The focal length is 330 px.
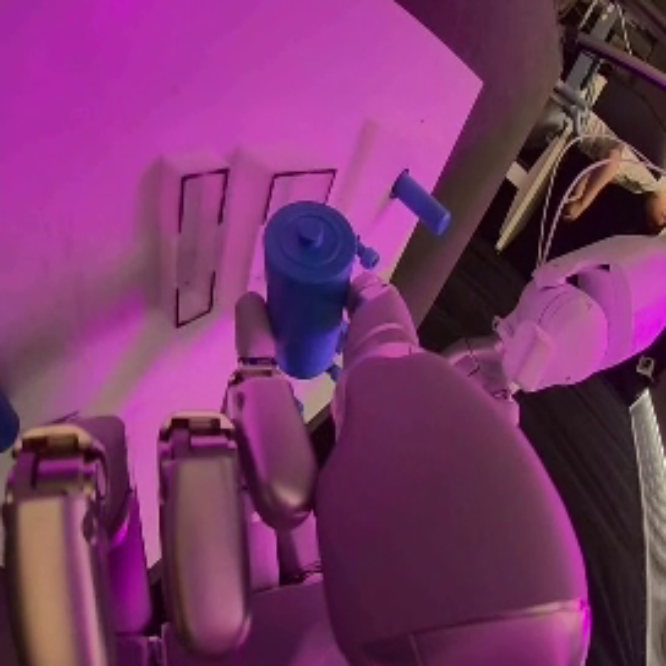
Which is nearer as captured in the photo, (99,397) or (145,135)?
(145,135)

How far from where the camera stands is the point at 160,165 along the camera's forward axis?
9.8cm

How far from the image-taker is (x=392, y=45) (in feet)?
0.499

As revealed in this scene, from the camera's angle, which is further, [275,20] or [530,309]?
[530,309]

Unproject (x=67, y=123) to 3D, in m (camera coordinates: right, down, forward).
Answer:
(-0.070, -0.048, 0.067)

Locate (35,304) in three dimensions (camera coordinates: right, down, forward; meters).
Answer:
(-0.095, -0.011, 0.081)

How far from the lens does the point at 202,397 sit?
196 mm

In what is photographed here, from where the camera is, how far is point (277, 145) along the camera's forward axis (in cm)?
13.6

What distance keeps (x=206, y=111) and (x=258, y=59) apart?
0.024 metres

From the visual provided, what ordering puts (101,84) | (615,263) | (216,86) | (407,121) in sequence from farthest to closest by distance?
(615,263), (407,121), (216,86), (101,84)

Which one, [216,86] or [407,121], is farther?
[407,121]

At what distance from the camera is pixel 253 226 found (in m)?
0.132

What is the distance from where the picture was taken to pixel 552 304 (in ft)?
1.006

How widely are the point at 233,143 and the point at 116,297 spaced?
2.53 inches

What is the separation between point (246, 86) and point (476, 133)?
31.2cm

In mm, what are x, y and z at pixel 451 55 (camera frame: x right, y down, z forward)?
(83, -160, 199)

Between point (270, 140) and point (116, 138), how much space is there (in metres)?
0.065

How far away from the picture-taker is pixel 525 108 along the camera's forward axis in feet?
1.423

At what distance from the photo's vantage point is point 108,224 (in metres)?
0.093

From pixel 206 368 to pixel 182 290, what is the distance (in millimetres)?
70

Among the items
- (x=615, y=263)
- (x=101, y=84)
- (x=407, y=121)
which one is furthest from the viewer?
(x=615, y=263)

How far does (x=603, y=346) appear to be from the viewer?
0.930ft

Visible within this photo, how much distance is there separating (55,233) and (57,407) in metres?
0.061
